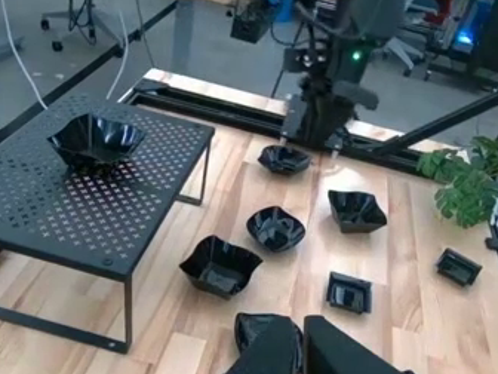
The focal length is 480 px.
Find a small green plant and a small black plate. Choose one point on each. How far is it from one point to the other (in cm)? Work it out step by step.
Small green plant: at (476, 177), depth: about 81.3 cm
Small black plate: at (347, 290), depth: about 67.1 cm
Gap in the image plane: about 30.7 cm
Depth gap = 81.3 - 67.1 = 14.2 cm
Total distance = sqrt(gap in the image plane^2 + depth gap^2) = sqrt(30.7^2 + 14.2^2) = 33.8 cm
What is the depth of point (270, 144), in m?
0.943
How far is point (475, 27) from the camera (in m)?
3.658
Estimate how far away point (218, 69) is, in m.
3.139
